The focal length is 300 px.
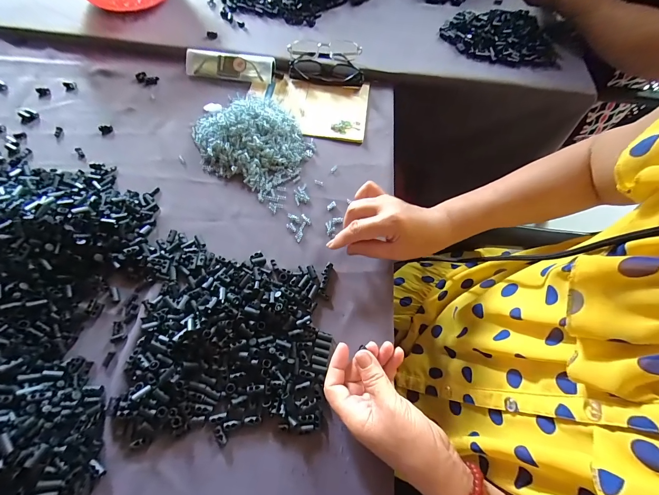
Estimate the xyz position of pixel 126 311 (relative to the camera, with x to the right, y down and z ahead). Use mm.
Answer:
(-244, 77, 359)

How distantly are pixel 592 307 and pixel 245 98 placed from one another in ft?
1.72

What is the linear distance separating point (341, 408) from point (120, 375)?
0.24 m

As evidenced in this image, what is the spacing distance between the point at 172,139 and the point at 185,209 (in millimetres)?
143

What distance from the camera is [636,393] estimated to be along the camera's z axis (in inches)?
7.41

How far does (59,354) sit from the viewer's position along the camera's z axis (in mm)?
331

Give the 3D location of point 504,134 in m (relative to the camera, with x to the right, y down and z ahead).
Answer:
(0.381, -0.244, 0.648)

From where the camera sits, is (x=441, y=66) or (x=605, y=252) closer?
(x=605, y=252)

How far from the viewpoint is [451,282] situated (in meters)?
0.45

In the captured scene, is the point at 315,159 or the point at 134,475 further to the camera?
the point at 315,159

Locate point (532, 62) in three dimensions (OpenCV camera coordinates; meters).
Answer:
(0.393, -0.358, 0.576)

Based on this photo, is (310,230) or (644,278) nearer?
(644,278)

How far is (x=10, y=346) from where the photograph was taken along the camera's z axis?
0.32 m

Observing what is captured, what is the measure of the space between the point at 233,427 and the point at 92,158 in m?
0.44

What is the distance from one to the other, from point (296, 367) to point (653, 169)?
1.093 feet

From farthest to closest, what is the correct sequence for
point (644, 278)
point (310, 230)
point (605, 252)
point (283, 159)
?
point (283, 159) → point (310, 230) → point (605, 252) → point (644, 278)

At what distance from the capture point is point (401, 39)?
62.5cm

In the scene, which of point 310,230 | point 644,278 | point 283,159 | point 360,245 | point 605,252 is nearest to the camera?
point 644,278

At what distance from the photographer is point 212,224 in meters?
0.42

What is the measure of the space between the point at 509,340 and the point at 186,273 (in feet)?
1.23

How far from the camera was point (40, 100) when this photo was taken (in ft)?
1.65

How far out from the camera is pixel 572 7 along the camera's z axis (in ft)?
1.85

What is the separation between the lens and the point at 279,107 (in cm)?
50.5
